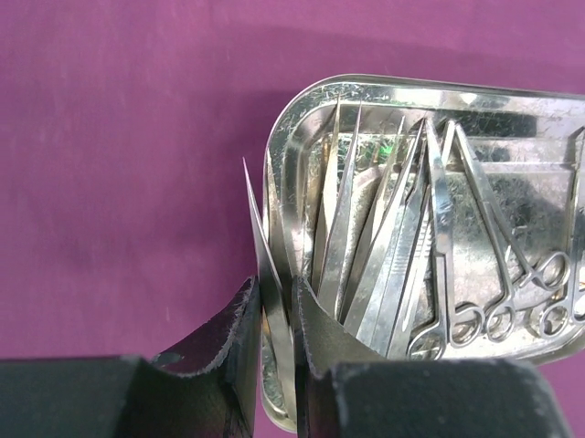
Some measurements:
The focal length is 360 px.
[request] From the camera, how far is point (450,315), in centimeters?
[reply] 19.0cm.
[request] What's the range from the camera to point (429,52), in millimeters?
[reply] 202mm.
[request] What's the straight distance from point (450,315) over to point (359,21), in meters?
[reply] 0.163m.
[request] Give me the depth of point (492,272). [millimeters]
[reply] 192mm.
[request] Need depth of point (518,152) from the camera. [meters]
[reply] 0.176m.
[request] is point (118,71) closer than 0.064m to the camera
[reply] No.
